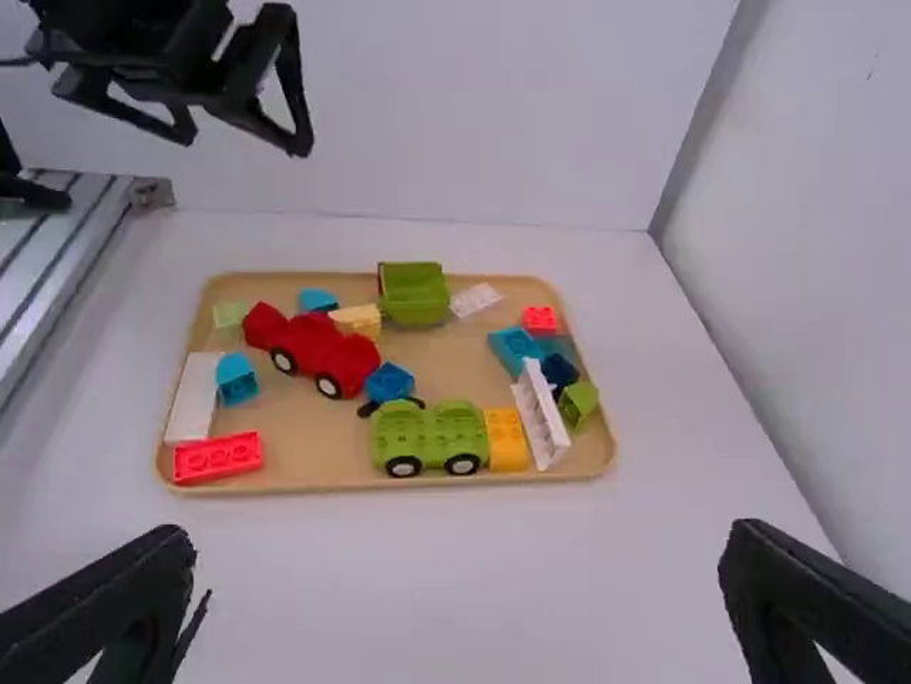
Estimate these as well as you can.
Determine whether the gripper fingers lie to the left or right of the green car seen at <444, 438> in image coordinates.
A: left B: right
B

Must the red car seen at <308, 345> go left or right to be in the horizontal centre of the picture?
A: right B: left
A

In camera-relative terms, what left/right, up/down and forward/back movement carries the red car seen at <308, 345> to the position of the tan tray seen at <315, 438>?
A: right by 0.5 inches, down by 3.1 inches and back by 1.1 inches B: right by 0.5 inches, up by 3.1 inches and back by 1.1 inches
A

